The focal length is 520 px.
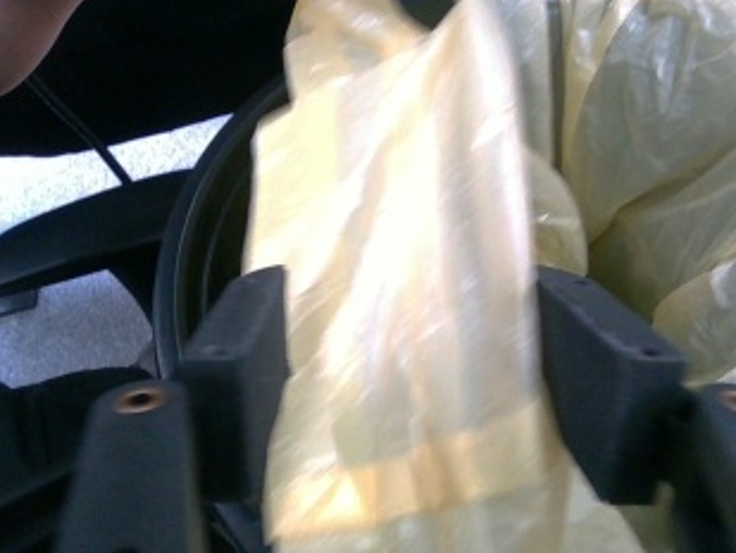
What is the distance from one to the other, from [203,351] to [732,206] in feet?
0.683

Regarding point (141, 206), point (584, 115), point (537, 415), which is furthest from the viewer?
point (141, 206)

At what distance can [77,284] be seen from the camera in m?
1.338

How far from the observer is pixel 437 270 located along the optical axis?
106 mm

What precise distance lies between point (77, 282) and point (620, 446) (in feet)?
4.918

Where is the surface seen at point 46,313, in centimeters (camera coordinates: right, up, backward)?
(-82.5, -9.5, -130.5)

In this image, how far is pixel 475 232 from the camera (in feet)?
0.343

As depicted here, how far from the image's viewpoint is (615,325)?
7.9 centimetres

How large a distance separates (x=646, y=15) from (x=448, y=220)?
17.0 cm

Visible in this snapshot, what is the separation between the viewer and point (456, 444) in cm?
9.0

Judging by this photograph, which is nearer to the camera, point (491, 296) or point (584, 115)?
point (491, 296)

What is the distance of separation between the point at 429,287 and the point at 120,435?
0.063 meters

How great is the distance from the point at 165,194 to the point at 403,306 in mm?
482

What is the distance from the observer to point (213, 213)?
0.612 ft

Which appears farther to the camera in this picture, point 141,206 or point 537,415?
point 141,206

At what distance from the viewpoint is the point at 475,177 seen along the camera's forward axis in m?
0.111

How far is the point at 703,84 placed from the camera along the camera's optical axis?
0.680ft

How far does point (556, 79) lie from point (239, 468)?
214 mm

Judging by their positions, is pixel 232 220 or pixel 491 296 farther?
pixel 232 220

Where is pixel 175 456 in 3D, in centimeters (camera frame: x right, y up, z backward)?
(-2.2, -2.1, -6.0)

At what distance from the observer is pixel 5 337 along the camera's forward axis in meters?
1.282

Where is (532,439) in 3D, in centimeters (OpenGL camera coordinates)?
(2.8, -2.7, -8.7)

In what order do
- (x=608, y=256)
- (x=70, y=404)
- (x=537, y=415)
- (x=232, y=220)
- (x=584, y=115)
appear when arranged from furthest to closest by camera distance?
(x=70, y=404) → (x=608, y=256) → (x=584, y=115) → (x=232, y=220) → (x=537, y=415)
